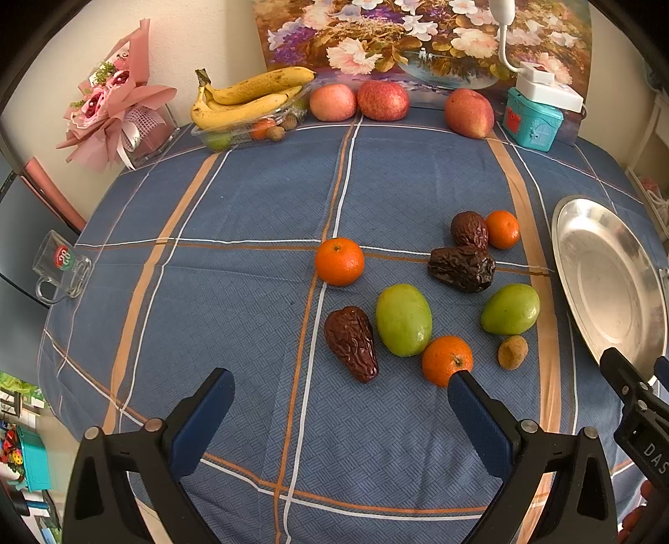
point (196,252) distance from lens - 25 centimetres
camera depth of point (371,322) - 19 centimetres
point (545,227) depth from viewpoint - 21 centimetres
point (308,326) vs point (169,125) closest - point (308,326)
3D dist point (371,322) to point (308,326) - 5 centimetres
